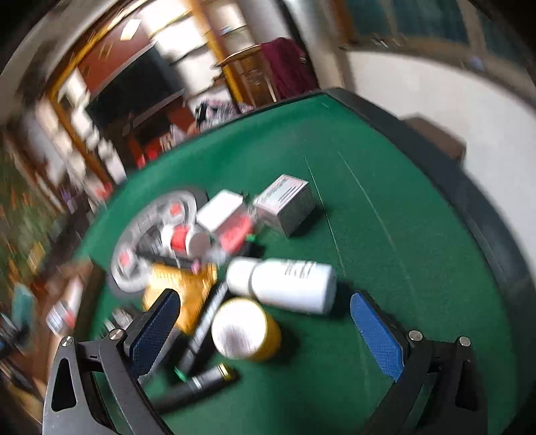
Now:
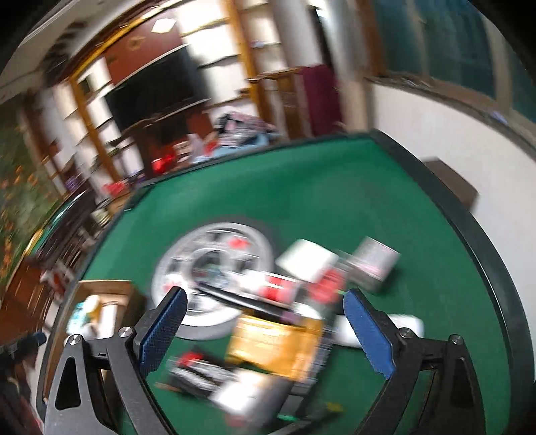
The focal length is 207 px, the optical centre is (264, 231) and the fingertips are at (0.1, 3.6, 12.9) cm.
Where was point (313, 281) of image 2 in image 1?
[220, 230]
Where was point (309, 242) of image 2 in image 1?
[223, 193]
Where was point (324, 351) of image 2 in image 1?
[217, 298]
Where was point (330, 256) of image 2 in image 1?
[241, 203]
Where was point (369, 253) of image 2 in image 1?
[275, 189]
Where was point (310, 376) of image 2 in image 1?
[202, 327]
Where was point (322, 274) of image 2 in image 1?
[231, 222]
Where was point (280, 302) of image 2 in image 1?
[185, 254]
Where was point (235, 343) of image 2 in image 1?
[145, 294]
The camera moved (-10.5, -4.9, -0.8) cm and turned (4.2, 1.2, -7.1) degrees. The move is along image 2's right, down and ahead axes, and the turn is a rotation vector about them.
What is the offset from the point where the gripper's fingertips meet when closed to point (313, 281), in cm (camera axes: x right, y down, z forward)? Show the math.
Same point in image 1: (220, 230)
Lens distortion: small
Corrected for the turn = (220, 230) rotated by (-4.2, -1.2, 7.1) degrees = (215, 239)
Disparity in x = 215 − 313 = -98 px
Pixels from centre = 215 − 264 = -49 px
Depth = (focal length × move right − pixels from centre × move ahead) ÷ disparity = (207 × (-10.5) − (-49) × (-0.8)) ÷ (-98) = (-2173.5 − 39.2) ÷ (-98) = -2212.7 ÷ (-98) = 22.6 cm
Right of the camera ≈ 5.5 cm
Down from the camera ≈ 5.8 cm
Offset = (right, down, depth) − fingertips = (5.5, 5.8, 22.6) − (0.1, 3.6, 12.9) = (5.4, 2.2, 9.7) cm
Would closing now pinch that exact spot? no
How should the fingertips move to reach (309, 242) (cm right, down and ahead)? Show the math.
Same point in image 1: (223, 193)
Lens distortion: small
Corrected for the turn = (223, 193) rotated by (-4.2, -1.2, 7.1) degrees = (223, 203)
Disparity in x = 223 − 309 = -86 px
Pixels from centre = 223 − 264 = -41 px
Depth = (focal length × move right − pixels from centre × move ahead) ÷ disparity = (207 × (-10.5) − (-41) × (-0.8)) ÷ (-86) = (-2173.5 − 32.8) ÷ (-86) = -2206.3 ÷ (-86) = 25.7 cm
Right of the camera = (x − centre x) × depth ÷ focal length = (309 − 264) × 25.7 ÷ 207 = 5.6 cm
Down from the camera = (y − centre y) × depth ÷ focal length = (242 − 231) × 25.7 ÷ 207 = 1.4 cm
Offset = (right, down, depth) − fingertips = (5.6, 1.4, 25.7) − (0.1, 3.6, 12.9) = (5.5, -2.2, 12.8) cm
Would closing now pinch that exact spot? no
